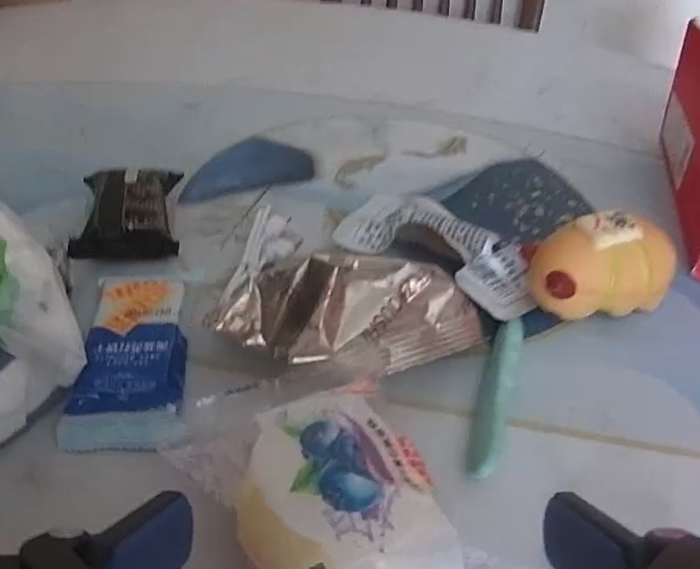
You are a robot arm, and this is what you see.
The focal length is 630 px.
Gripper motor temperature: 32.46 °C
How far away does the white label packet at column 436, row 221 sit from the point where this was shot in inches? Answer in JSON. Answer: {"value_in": 12.2}
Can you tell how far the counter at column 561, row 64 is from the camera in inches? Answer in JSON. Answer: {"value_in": 23.3}
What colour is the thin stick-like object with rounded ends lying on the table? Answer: Light teal green
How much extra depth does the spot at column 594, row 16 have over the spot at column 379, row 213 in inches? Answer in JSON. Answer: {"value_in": 33.8}
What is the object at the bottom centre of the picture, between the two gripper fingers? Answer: It is a wrapped food package with blueberries printed on it.
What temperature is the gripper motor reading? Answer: 32.46 °C
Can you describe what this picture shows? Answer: A robot gripper is over a light, patterned tabletop scattered with wrapped snacks, a rounded orange-yellow toy-like object and some other small items.
